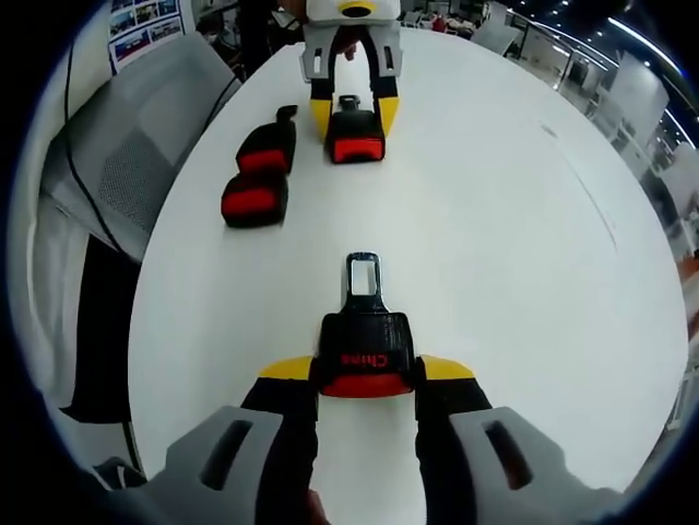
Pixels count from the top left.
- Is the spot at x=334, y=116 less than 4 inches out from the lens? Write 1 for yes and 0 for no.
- 0
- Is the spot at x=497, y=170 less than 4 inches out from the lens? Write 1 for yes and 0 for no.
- 0
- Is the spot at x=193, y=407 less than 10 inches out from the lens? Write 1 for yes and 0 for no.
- 1
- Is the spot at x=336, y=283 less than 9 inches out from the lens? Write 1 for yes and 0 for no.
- 1
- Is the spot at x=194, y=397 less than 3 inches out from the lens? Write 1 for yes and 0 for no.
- 0
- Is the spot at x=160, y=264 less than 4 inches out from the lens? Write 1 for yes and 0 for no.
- 0
